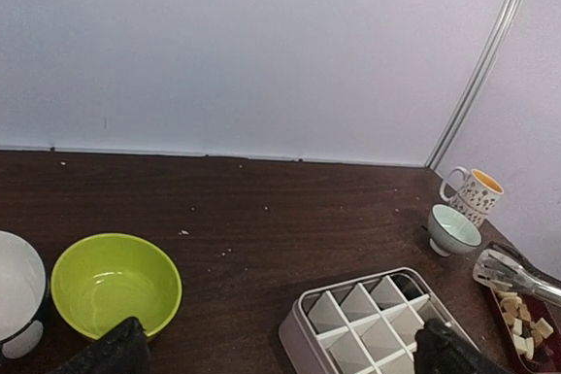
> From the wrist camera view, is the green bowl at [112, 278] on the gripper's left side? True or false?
True
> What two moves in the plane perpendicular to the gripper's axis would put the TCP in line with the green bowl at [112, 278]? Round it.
To center the green bowl at [112, 278] on the tool axis, the gripper moves 16 centimeters left and 12 centimeters down.
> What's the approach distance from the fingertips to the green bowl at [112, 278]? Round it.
About 14 centimeters, forward only.
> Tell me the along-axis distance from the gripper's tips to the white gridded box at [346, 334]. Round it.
The white gridded box at [346, 334] is 13 centimeters ahead.
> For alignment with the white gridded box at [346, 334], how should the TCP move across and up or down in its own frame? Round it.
To line the gripper up with the white gridded box at [346, 334] in its own frame, it should move 6 centimeters right and 16 centimeters down.
